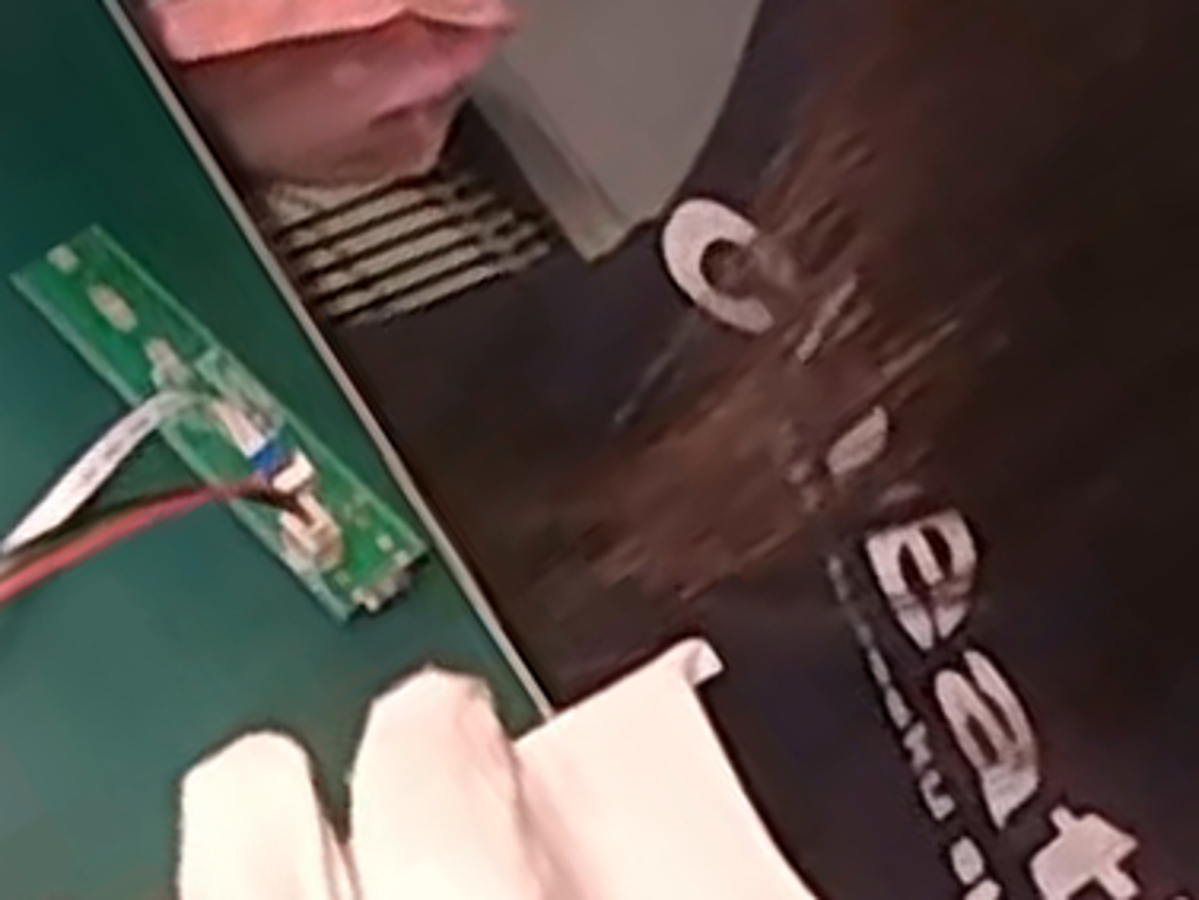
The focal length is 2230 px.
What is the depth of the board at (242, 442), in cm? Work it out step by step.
Opposite edges: (49, 249), (399, 598)
True size ≈ 7.7 cm
Size in pixels = √((399 − 49)² + (598 − 249)²) = 494 px
Distance = focal length × true size / size in pixels = 2230 × 7.7 / 494 = 34.8 cm
